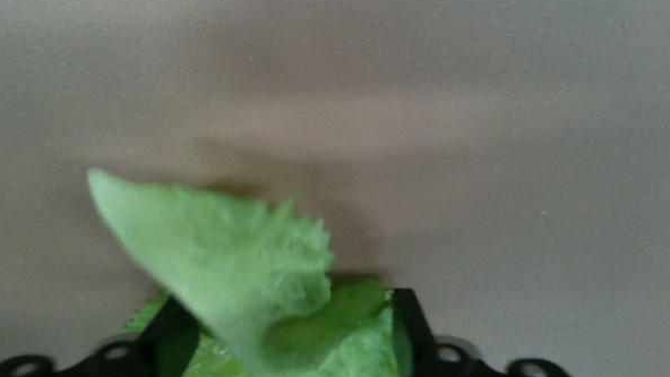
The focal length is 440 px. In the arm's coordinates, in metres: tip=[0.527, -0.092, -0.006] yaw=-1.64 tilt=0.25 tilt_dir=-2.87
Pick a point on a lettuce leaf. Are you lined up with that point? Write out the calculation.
Lettuce leaf: at (291, 346)
Where the gripper would land: (298, 307)
Gap right in the image: about -0.003 m
Gap up in the image: about 0.013 m, ignoring height (the point only appears below the landing spot because of the viewpoint)
Image right, in the arm's axes = (cos(yaw), sin(yaw)) = (cos(-1.64), sin(-1.64)) = (-0.069, -0.998)
Image up, in the arm's axes = (-sin(yaw), cos(yaw)) = (0.998, -0.069)
Move = gap right * image right + gap up * image up = -0.003 * (-0.069, -0.998) + 0.013 * (0.998, -0.069) = (0.013, 0.002) m
New position = tip + move = (0.527, -0.092) + (0.013, 0.002) = (0.540, -0.090) m
Length of the move = sqrt(0.013^2 + 0.002^2) = 0.013 m
Lined up (within 0.02 m)? 0.013 < 0.02, so yes
